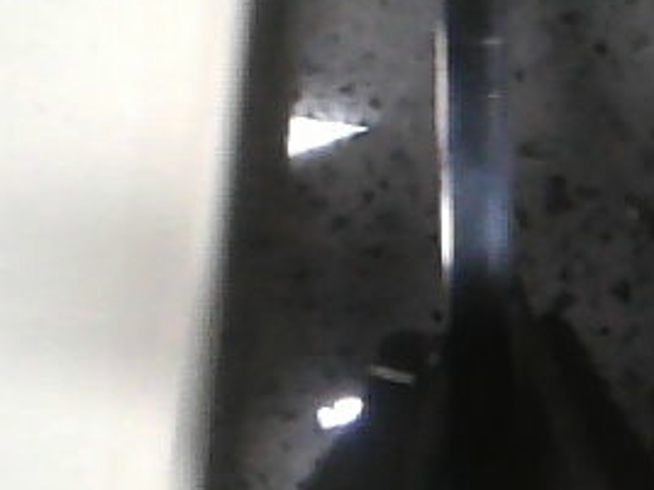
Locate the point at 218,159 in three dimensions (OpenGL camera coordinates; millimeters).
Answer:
(-12, 10, -139)

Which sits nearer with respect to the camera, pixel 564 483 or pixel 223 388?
pixel 564 483

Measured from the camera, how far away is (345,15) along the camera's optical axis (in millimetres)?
136

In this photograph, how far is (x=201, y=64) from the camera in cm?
13.8

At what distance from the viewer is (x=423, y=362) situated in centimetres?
13.5

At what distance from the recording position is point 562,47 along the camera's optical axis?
0.132 meters

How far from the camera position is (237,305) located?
14.8 cm

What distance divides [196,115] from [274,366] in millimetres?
32

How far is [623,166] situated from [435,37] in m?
0.026

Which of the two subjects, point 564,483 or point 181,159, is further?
point 181,159

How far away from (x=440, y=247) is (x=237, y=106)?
29 millimetres

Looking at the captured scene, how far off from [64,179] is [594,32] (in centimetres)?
6.4

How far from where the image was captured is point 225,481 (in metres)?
0.155

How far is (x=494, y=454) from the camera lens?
98 mm

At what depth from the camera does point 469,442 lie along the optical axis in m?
0.098

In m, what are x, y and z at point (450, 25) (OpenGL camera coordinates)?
(0.012, 0.022, -0.120)

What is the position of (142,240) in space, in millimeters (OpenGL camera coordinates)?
(-21, 1, -146)

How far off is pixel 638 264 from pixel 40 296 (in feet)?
0.233

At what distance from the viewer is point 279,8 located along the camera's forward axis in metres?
0.137

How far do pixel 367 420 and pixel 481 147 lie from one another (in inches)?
1.49
